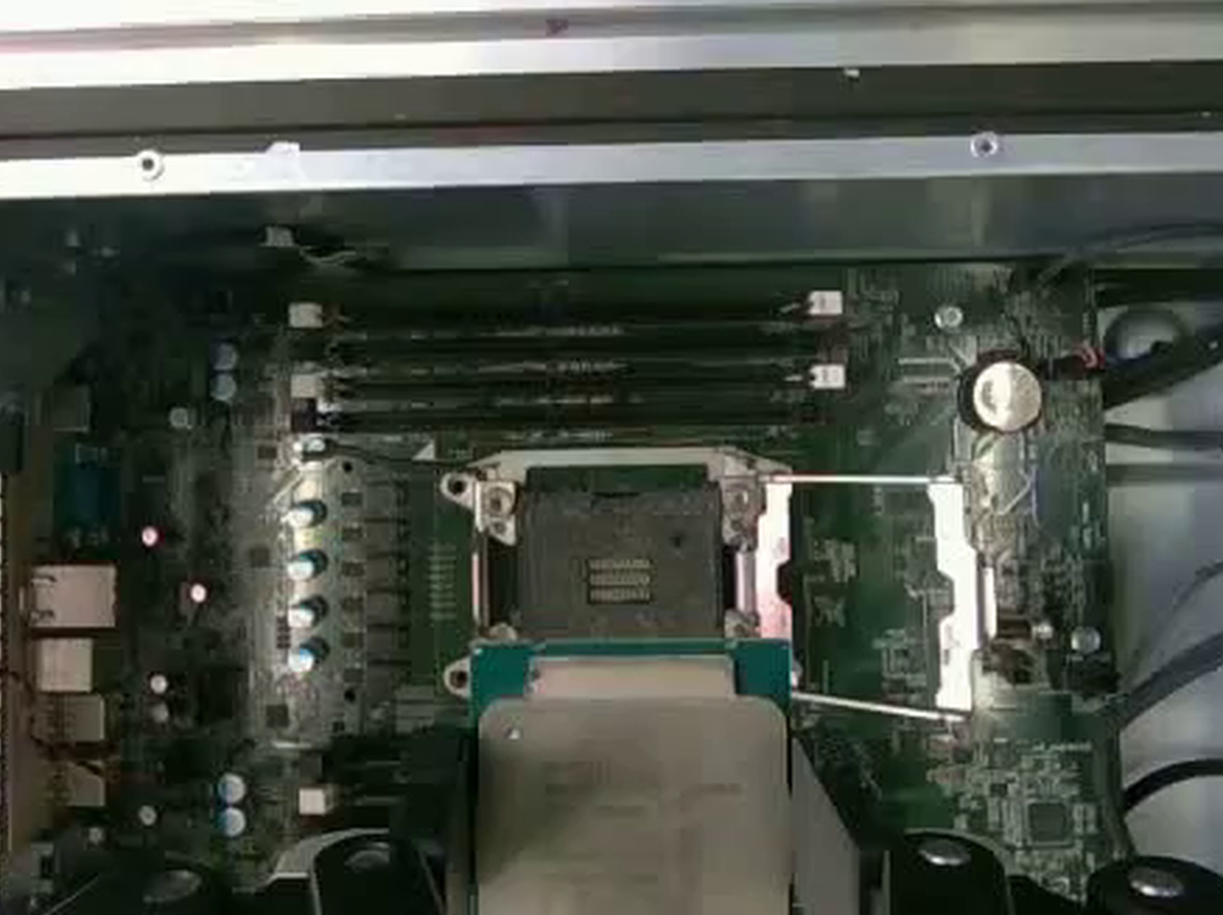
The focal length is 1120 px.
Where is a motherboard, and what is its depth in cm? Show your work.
Pixel: (340, 474)
Edge pixels: (117, 571), (1110, 578)
Size in the image = sqrt((1110 - 117)**2 + (578 - 571)**2) = 993 px
Real size ~ 28.3 cm
Depth = focal length * real size / size in the image = 1120 * 28.3 / 993 = 31.9 cm
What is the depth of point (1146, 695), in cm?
28.5
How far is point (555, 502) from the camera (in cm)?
32.3
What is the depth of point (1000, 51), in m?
0.353
